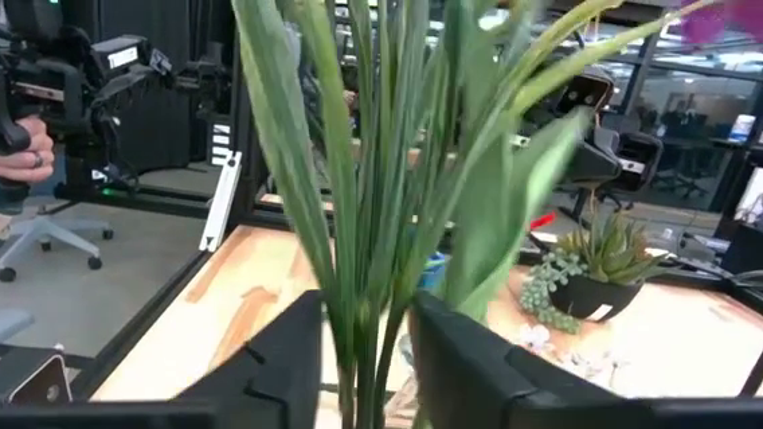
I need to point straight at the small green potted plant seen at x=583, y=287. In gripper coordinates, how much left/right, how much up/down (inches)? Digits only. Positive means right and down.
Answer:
10.0, 6.2
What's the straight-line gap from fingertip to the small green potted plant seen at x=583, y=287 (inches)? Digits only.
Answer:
17.4
